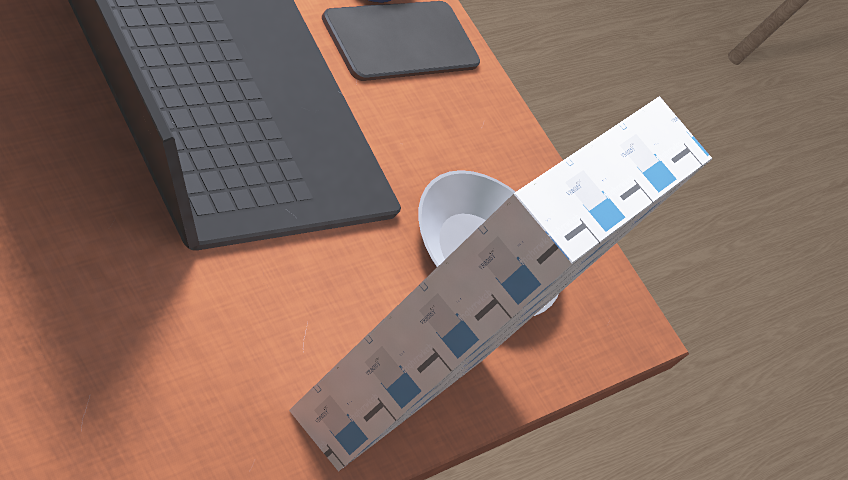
<question>Determine the distance from the laptop located at 236,118 to the phone located at 400,40. I need it in metres.</question>
<answer>0.22</answer>
<question>Compare the box located at 500,279 with the laptop located at 236,118: which one is closer to the camera?</question>
<answer>box</answer>
<question>At what distance from the camera does pixel 123,104 appear? I need it in metres.</question>
<answer>1.41</answer>
<question>Need the farther of pixel 361,60 and pixel 694,180 from the camera.</question>
<answer>pixel 694,180</answer>
<question>Give me the depth of pixel 550,127. I need it in metres.</question>
<answer>3.09</answer>
<question>Is pixel 129,21 more in the foreground than pixel 476,0?</question>
<answer>Yes.</answer>
<question>What distance separates the phone located at 400,40 from the camera? I need it in metres.</question>
<answer>1.66</answer>
<question>Find the depth of pixel 646,154. I need it in metres.</question>
<answer>1.28</answer>
